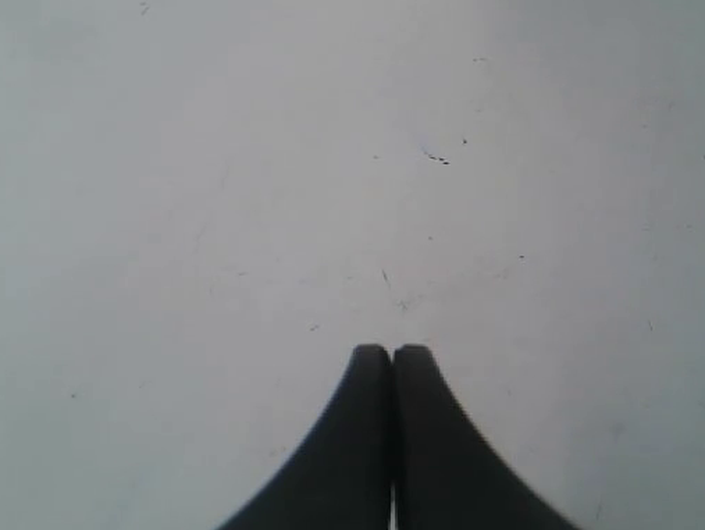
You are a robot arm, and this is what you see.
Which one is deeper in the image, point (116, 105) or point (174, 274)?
That's point (116, 105).
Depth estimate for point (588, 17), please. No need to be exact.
It's about 35 cm away.
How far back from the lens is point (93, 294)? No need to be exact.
Point (93, 294) sits about 29 cm away.
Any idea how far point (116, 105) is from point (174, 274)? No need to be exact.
Around 14 cm, point to point.
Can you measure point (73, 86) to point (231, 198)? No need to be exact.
Best guess: 15 cm.
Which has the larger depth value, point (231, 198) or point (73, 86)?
That's point (73, 86).
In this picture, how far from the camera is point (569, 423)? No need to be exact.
The camera is 22 cm from point (569, 423).
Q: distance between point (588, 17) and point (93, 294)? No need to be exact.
It comes to 28 cm.
